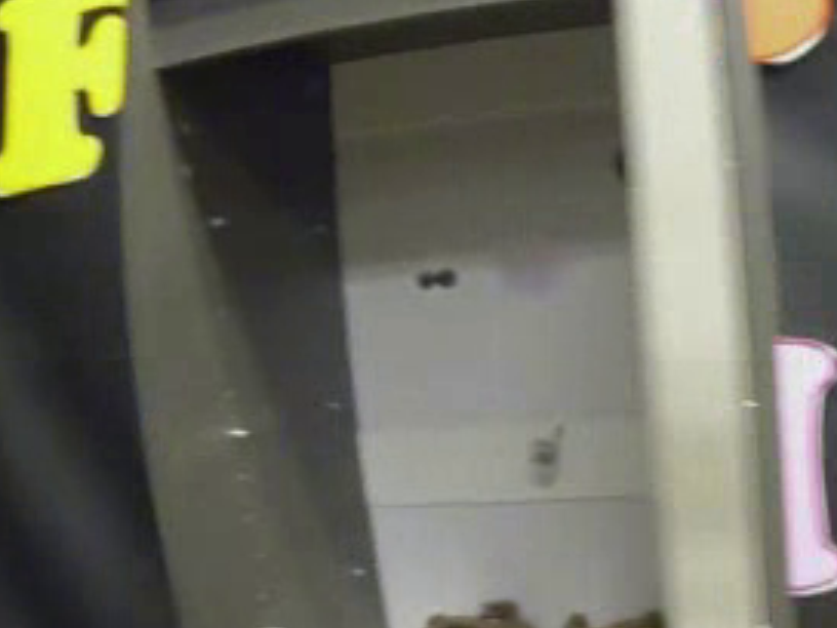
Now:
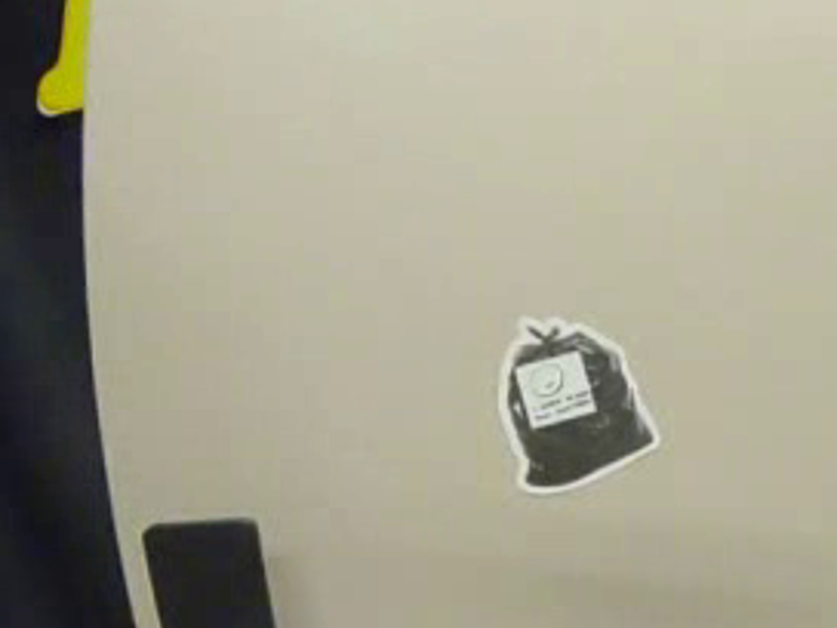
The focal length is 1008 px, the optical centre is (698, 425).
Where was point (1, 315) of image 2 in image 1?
out of view
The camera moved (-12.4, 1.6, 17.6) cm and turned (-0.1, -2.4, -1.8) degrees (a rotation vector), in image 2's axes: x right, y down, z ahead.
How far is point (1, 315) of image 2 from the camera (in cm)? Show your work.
Match in image 1: out of view, so can't triangulate
Depth ≈ 79.7 cm
